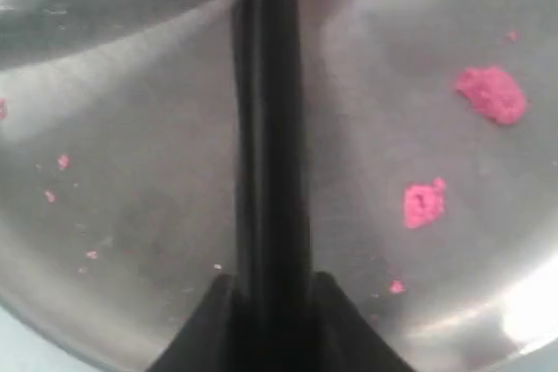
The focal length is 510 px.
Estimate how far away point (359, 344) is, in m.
0.09
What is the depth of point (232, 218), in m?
0.16
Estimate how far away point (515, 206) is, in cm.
14.8
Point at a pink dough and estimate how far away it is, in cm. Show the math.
Location: (492, 92)
Edges: (468, 68), (519, 119)
Size in pixels = sqrt((519 - 468)**2 + (119 - 68)**2) = 72 px
Actual size ~ 2.0 cm
Depth = focal length * actual size / size in pixels = 510 * 2.0 / 72 = 14.2 cm
